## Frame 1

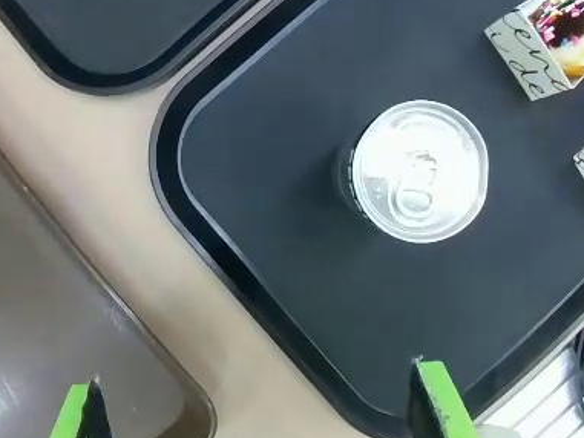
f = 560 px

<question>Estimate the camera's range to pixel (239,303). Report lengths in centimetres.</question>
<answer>32.1</answer>
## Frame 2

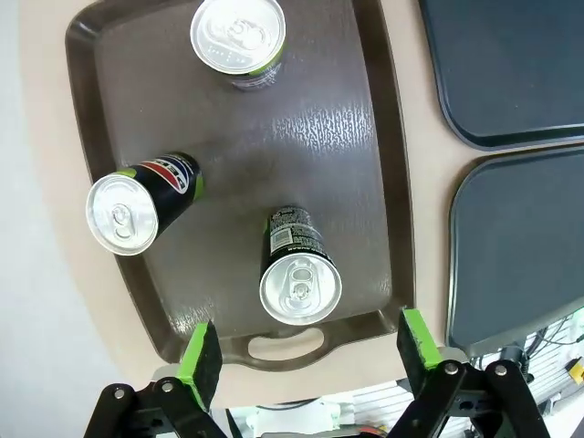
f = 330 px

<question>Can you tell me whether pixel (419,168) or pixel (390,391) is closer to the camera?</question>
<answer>pixel (419,168)</answer>
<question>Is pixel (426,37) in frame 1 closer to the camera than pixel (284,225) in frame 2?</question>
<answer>No.</answer>
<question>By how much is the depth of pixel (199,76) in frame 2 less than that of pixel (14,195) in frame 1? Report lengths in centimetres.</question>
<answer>4.4</answer>
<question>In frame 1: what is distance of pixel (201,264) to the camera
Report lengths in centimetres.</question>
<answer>31.9</answer>
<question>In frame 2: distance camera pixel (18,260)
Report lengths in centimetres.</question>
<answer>32.0</answer>
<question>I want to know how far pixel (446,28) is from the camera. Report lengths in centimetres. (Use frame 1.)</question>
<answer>30.8</answer>
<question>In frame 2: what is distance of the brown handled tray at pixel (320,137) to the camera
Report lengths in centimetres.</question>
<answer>29.0</answer>
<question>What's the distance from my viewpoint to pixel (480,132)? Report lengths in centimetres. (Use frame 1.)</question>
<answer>31.4</answer>
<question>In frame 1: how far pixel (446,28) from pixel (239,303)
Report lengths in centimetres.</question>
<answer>20.4</answer>
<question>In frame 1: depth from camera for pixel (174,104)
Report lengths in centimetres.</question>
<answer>30.5</answer>
